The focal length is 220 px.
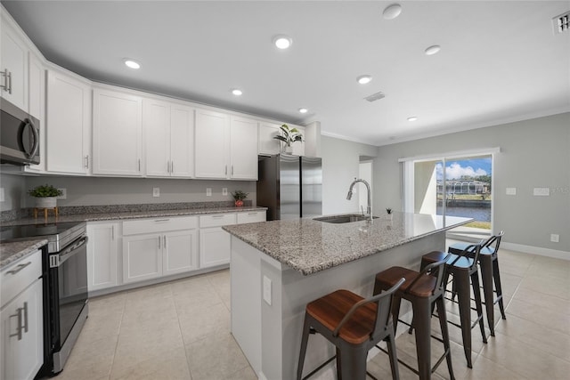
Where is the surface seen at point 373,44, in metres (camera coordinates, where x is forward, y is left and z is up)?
(2.03, -0.83, 1.38)

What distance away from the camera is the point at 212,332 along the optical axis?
1873 mm

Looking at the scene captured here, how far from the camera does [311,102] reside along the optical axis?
11.2 feet

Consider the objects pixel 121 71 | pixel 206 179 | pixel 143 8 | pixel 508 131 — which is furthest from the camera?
pixel 508 131

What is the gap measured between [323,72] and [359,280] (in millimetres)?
2268

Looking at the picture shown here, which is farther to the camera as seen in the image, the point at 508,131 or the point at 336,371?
the point at 508,131

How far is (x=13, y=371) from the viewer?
113 centimetres

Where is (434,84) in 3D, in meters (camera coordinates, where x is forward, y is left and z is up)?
(2.79, -1.93, 1.37)

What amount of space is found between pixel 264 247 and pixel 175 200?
2708 mm

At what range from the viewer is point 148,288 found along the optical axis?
2.69 metres

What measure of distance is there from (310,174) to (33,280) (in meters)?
3.32

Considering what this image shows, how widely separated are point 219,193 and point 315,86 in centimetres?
228

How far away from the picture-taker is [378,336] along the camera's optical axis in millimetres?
1001

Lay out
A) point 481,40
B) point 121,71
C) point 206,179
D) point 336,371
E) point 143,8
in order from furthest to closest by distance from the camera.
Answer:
point 206,179
point 121,71
point 481,40
point 143,8
point 336,371

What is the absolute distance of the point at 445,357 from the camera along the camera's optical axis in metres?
1.48

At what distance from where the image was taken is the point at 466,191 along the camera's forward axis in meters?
4.89

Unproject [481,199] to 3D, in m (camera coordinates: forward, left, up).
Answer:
(4.70, -4.28, -0.21)

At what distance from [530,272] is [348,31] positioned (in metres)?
4.14

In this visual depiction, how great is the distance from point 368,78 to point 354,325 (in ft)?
8.85

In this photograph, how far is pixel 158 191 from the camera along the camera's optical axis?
3.23 metres

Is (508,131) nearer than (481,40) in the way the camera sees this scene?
No

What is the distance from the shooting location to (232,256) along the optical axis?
1.74 m

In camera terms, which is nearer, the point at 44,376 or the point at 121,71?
the point at 44,376
